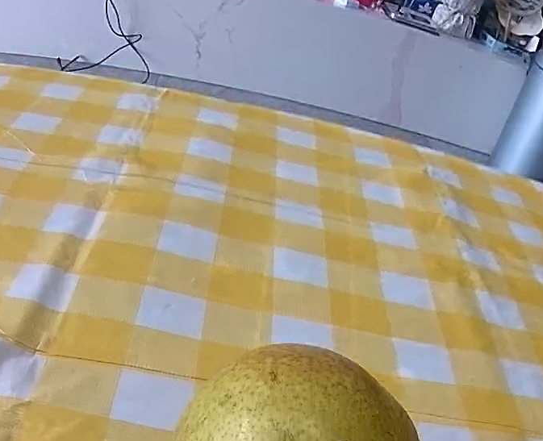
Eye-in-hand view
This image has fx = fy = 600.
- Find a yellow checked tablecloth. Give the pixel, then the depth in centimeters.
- column 53, row 207, 31.5 centimeters
